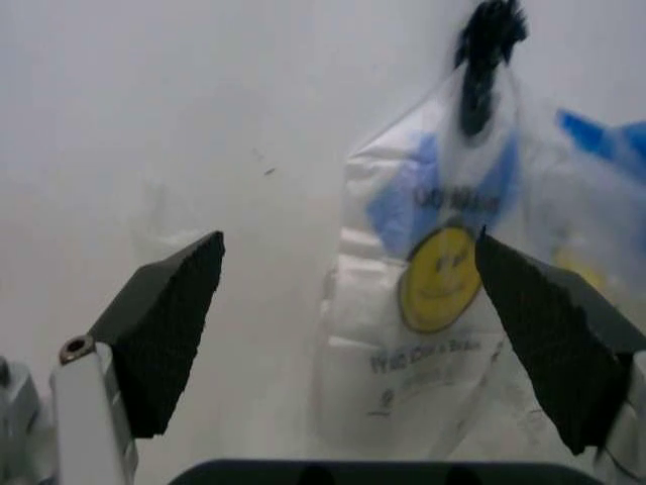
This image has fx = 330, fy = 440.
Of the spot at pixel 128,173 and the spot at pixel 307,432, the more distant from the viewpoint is the spot at pixel 307,432.
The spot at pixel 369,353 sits 395 mm from the camera.
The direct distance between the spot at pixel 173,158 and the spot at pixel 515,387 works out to 587 mm.
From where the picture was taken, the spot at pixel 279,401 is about 440 mm away.
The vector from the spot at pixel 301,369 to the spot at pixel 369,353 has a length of 99 mm.
